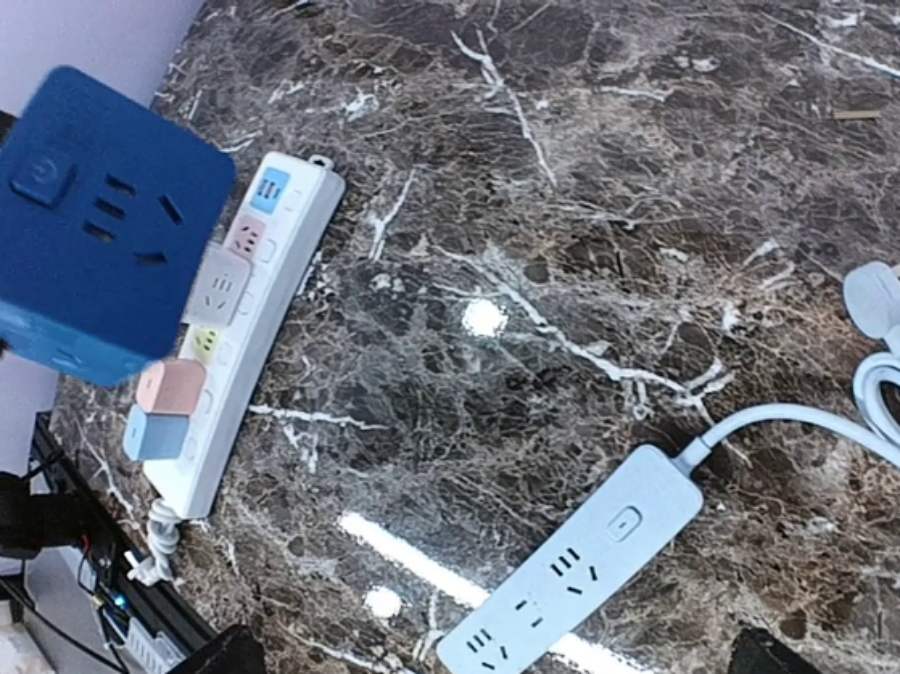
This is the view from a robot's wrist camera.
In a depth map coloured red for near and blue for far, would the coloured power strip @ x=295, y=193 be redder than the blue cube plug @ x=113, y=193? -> No
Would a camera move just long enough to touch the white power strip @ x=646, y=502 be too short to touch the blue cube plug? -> No
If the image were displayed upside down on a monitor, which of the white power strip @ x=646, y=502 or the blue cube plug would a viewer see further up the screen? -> The white power strip
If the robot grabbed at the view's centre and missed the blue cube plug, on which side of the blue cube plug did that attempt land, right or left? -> Right
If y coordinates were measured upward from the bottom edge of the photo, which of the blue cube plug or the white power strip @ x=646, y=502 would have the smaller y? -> The white power strip
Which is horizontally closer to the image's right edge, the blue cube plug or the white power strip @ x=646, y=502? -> The white power strip
